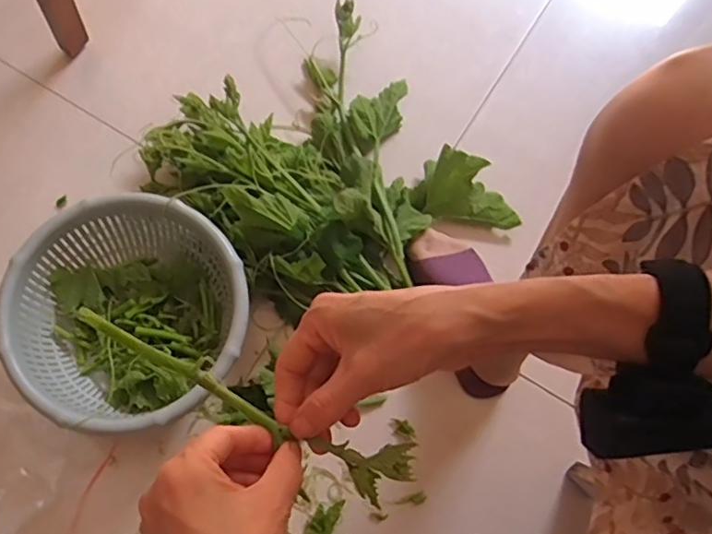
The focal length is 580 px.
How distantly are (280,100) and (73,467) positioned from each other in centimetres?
60.0

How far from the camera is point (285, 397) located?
13.16 inches

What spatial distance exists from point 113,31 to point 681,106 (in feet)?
2.872

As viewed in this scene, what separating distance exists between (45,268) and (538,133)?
702mm

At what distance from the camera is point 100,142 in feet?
2.718

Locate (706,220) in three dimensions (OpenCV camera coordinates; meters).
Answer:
(0.190, -0.024, 0.354)

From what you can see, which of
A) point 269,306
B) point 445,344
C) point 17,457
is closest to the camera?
point 445,344

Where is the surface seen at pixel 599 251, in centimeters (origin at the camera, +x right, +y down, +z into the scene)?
(16.4, -0.9, 43.1)

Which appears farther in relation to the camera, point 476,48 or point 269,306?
point 476,48

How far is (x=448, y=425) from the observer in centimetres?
76.2

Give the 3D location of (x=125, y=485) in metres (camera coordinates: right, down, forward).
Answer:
(-0.285, 0.270, 0.674)

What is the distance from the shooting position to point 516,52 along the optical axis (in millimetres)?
954

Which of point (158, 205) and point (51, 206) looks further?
point (51, 206)

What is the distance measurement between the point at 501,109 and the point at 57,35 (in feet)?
2.164

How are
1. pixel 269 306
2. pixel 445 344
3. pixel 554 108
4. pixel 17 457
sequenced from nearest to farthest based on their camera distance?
pixel 445 344, pixel 17 457, pixel 269 306, pixel 554 108

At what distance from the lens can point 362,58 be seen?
3.017 feet

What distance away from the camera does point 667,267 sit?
320 millimetres

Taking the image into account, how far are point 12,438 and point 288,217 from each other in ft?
1.396

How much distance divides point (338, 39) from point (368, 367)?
719 millimetres

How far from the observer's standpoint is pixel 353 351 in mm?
315

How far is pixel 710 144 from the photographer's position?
34.2 cm

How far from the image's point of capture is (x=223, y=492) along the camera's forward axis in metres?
0.262
